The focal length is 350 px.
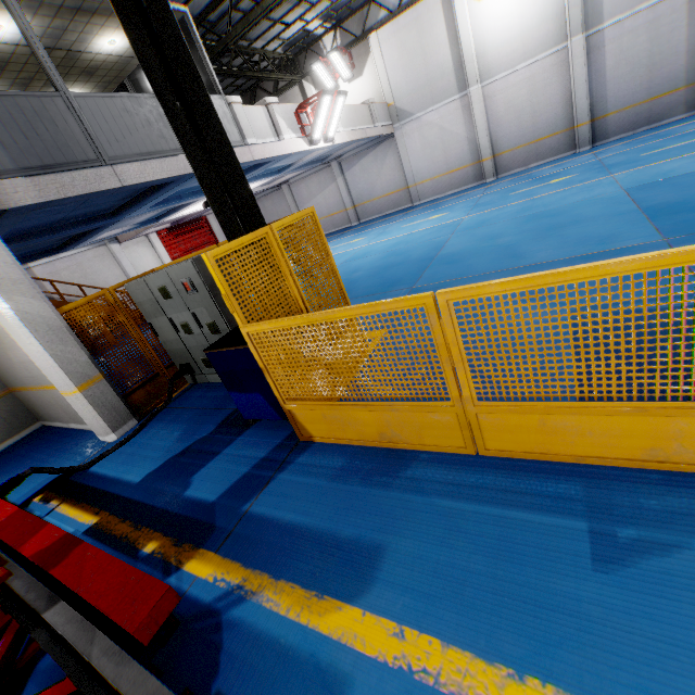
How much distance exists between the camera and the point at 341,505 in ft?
9.82

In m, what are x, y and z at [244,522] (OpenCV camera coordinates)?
(-0.95, 1.62, 3.22)

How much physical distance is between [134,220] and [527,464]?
50.0 feet

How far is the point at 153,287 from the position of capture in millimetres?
5844

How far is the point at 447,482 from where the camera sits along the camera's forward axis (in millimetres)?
2812

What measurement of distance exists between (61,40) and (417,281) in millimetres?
9302

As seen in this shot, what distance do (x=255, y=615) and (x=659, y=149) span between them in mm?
14901

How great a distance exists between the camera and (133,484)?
448 cm

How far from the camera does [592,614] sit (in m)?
1.80

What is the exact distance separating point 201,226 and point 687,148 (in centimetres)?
2222

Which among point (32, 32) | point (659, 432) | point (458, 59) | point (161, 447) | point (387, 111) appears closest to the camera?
point (659, 432)

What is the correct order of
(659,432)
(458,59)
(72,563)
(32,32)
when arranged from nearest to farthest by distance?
(659,432), (72,563), (32,32), (458,59)

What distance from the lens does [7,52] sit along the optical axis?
7.23 m

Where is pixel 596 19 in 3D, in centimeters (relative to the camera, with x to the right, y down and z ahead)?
(951, -1254, 1327)

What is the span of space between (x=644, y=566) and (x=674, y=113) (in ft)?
63.4

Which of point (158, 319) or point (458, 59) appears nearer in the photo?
point (158, 319)

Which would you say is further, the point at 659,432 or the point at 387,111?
the point at 387,111

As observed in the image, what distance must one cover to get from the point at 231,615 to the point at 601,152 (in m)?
17.8

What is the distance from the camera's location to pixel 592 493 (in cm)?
233

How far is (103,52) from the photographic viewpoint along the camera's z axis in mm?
8453

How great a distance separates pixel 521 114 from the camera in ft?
51.4

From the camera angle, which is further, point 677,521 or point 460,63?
point 460,63

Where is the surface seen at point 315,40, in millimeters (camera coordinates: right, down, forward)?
(-1626, -15573, 17641)
